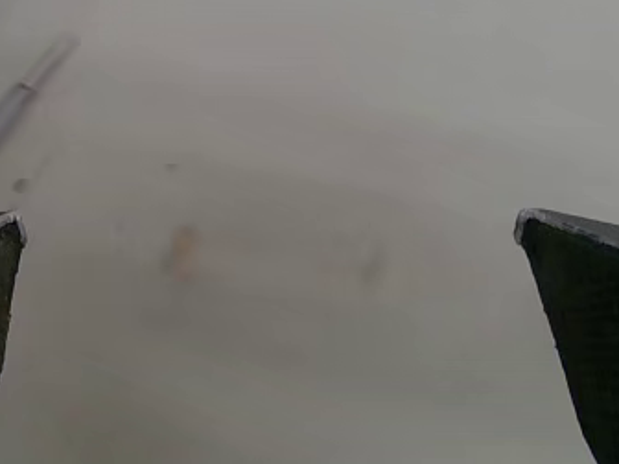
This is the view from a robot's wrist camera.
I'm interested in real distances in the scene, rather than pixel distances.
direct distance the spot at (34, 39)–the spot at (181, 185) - 3 inches
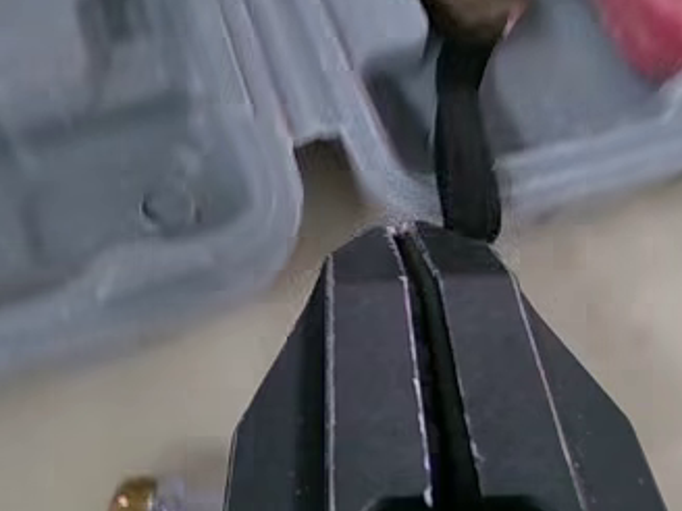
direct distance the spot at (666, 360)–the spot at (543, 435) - 3 inches
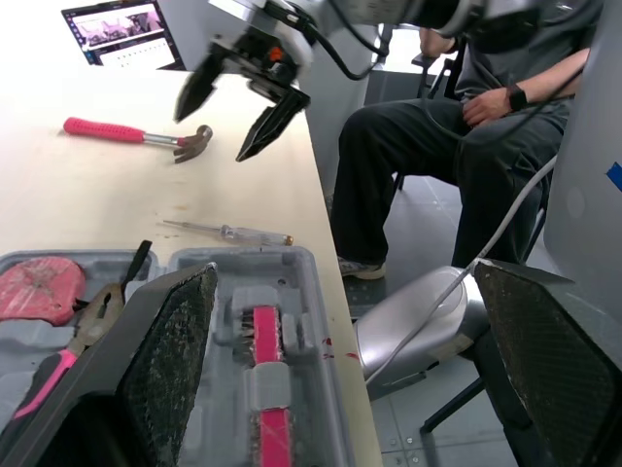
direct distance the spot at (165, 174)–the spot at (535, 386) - 16 inches
